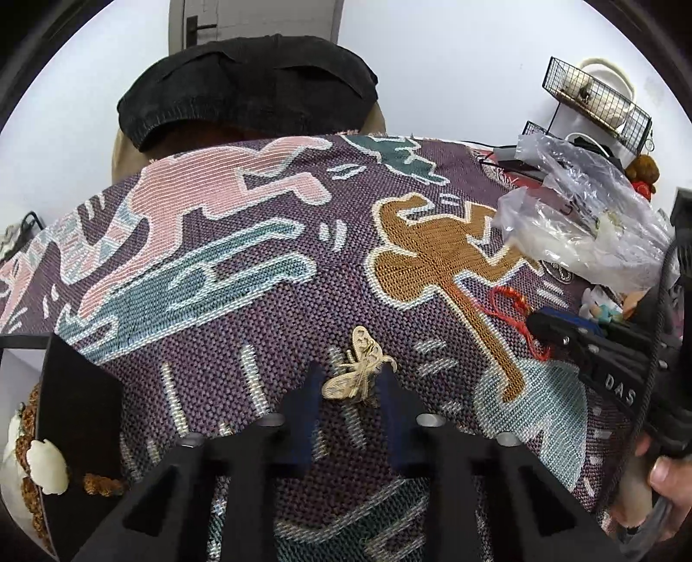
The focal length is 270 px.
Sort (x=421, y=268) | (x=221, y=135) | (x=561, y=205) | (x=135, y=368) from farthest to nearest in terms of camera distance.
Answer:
(x=221, y=135)
(x=561, y=205)
(x=421, y=268)
(x=135, y=368)

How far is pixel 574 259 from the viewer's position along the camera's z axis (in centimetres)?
16.7

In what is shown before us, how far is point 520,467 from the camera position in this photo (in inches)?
1.96

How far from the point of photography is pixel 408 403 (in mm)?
87

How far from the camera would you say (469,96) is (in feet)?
1.981

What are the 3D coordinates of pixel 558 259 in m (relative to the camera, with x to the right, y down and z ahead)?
(0.182, -0.036, 0.175)

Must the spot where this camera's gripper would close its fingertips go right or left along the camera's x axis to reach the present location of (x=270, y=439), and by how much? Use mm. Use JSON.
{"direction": "left", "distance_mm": 23}

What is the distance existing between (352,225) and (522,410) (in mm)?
174

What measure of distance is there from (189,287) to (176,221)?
0.080 m

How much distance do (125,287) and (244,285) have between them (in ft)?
0.320

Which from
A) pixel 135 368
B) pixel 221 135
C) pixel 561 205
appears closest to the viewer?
pixel 135 368

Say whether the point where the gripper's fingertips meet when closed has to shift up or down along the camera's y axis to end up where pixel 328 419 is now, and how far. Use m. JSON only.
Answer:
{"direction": "down", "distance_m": 0.021}

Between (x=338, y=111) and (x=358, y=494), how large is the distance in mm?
480

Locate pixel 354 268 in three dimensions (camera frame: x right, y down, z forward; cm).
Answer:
(0.4, -2.1, 17.1)

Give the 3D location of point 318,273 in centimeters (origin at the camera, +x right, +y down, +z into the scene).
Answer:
(-1.9, -1.7, 16.5)

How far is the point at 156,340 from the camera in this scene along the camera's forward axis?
0.125 m

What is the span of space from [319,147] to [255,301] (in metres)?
0.190

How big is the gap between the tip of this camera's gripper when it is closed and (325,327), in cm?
2.8

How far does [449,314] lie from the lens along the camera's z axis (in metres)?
0.160

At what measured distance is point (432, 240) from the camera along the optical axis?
0.656ft

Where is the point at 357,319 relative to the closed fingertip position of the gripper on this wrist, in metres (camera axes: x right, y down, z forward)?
(0.005, -0.024, 0.020)

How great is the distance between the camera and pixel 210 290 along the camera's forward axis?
0.149 metres

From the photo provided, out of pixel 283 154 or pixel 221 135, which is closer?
pixel 283 154

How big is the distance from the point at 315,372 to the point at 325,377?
0.015m

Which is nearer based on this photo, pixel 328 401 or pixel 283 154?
pixel 328 401

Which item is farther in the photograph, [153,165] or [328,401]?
[153,165]

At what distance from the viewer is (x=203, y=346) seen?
0.422 feet
